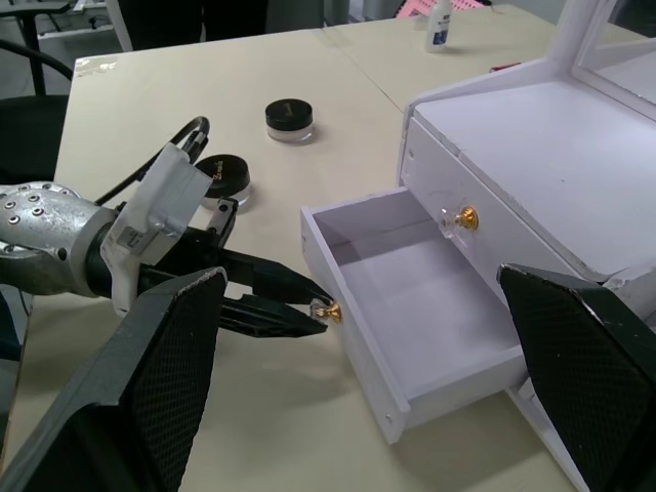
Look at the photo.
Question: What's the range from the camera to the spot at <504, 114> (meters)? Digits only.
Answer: 0.264

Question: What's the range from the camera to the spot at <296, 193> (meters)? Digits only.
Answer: 0.400

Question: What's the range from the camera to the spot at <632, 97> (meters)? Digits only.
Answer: 0.270

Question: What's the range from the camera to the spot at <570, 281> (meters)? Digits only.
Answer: 0.083

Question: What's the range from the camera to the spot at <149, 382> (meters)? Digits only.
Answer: 0.061

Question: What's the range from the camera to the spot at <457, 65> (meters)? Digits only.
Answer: 0.619

